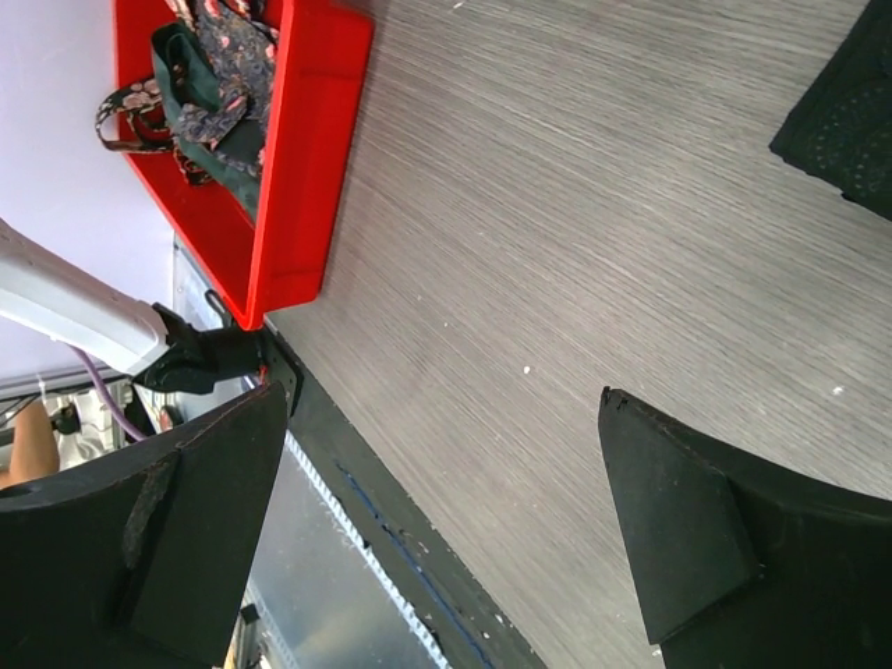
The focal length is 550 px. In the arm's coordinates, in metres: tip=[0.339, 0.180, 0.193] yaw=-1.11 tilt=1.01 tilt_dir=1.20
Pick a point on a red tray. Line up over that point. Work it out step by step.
Red tray: at (265, 268)
Where the gripper would land: (704, 324)
Gap right in the picture ~ -0.336 m
Gap up in the picture ~ 0.011 m
Picture right, in the arm's axes = (cos(yaw), sin(yaw)) = (cos(-1.11), sin(-1.11)) = (0.445, -0.896)
Picture up, in the arm's axes = (-sin(yaw), cos(yaw)) = (0.896, 0.445)
Move = gap right * picture right + gap up * picture up = -0.336 * (0.445, -0.896) + 0.011 * (0.896, 0.445) = (-0.140, 0.306) m
Target = tip + move = (0.339, 0.180) + (-0.140, 0.306) = (0.199, 0.486) m
Distance to move = sqrt((-0.140)**2 + 0.306**2) = 0.337 m
Already lined up (within 0.02 m)? 0.337 >= 0.02, so no
